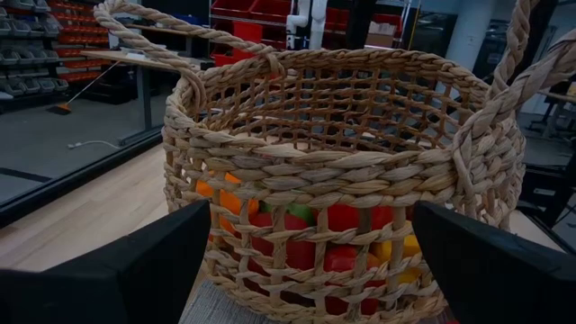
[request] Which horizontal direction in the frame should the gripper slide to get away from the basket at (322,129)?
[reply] left
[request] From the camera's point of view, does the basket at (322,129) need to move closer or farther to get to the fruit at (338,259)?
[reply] closer
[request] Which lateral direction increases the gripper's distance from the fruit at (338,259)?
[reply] left
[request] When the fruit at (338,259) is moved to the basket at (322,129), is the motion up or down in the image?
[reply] up
